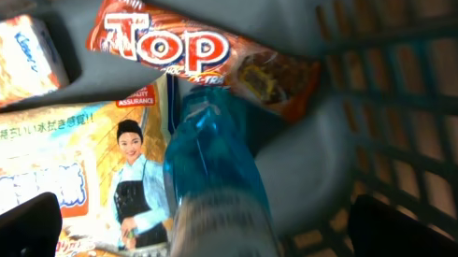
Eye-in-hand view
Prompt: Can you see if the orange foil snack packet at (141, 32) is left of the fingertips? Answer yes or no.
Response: yes

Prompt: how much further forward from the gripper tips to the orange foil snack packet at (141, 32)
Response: 147 mm ahead.

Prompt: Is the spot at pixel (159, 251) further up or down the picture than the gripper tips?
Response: The spot at pixel (159, 251) is further down in the picture.

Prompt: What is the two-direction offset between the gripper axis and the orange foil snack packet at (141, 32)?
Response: Move the gripper 43 mm left and 23 mm up.

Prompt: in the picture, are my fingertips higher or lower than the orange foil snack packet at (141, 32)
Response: In the picture, the fingertips appear lower than the orange foil snack packet at (141, 32).

